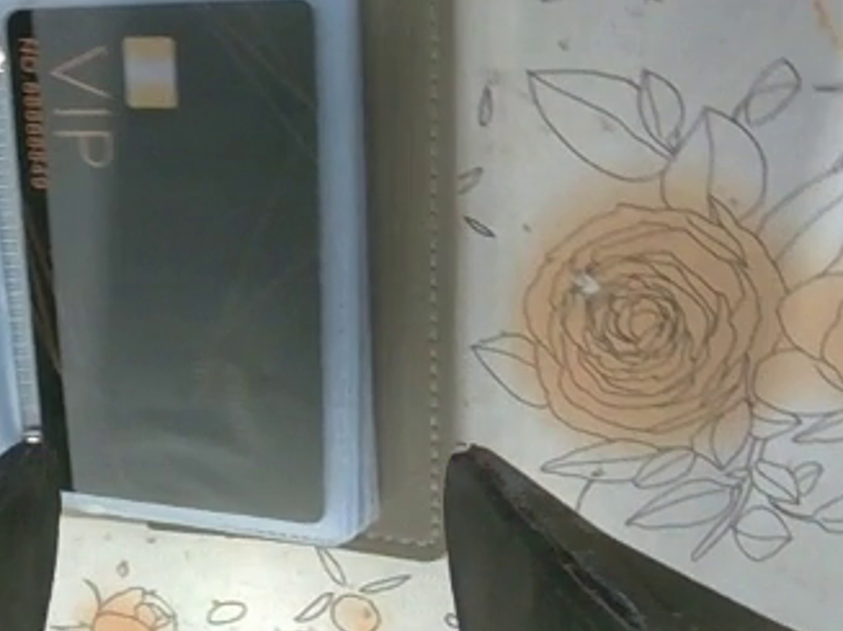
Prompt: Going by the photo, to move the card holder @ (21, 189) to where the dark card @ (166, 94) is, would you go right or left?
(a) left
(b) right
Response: (b) right

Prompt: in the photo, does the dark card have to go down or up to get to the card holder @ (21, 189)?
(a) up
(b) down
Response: (b) down

